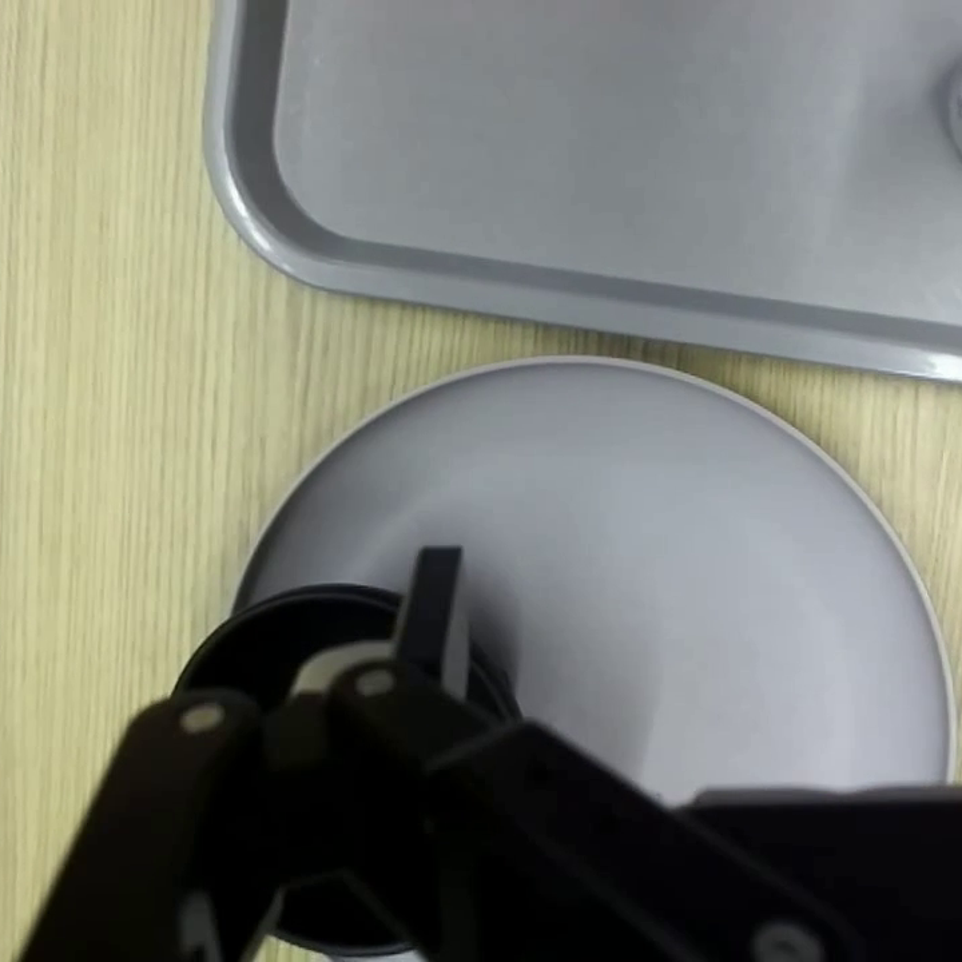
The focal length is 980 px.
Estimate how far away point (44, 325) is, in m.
0.38
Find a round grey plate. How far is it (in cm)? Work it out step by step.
Location: (699, 599)
Edges: (351, 432), (953, 716)
Size in the image = √((953 - 351)² + (716 - 432)²) = 666 px
Actual size ≈ 23.2 cm
Depth = focal length × actual size / size in the image = 980 × 23.2 / 666 = 34.1 cm
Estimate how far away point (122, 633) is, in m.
0.39
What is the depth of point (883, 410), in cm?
34.0
